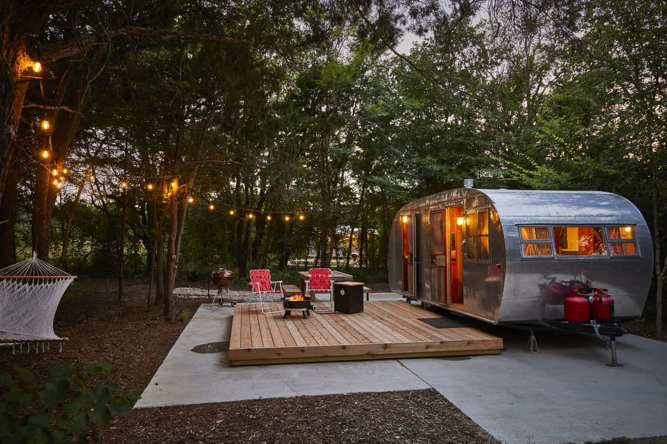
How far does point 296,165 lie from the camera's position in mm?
10601

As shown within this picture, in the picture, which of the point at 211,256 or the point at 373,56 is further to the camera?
the point at 211,256

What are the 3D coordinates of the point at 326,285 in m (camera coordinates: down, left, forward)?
(1.28, 0.13, 9.24)

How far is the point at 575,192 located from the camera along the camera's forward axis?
6814mm

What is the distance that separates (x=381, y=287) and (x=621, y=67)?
9.92 m

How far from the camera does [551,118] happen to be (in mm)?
11673

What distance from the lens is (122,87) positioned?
706cm

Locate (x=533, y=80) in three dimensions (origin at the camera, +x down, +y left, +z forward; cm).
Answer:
(-169, -239, 545)

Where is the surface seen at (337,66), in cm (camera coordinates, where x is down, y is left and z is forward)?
(-461, -11, 1351)

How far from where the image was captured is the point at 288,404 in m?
4.04

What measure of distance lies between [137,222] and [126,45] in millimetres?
9074

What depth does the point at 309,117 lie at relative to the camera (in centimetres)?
1484

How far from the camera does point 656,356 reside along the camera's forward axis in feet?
19.2

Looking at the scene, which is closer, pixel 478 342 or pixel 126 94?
pixel 478 342

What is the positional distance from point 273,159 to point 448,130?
7052mm

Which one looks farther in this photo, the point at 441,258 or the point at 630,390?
the point at 441,258

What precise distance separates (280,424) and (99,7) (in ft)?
14.5

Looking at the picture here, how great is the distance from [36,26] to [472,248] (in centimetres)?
587

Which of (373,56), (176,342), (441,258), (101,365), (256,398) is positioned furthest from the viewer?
(441,258)

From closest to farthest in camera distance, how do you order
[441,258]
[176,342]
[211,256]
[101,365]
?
[101,365] < [176,342] < [441,258] < [211,256]

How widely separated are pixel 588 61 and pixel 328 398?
4141mm

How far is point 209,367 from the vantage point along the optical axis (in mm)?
5305

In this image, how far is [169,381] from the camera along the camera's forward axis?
15.5 feet
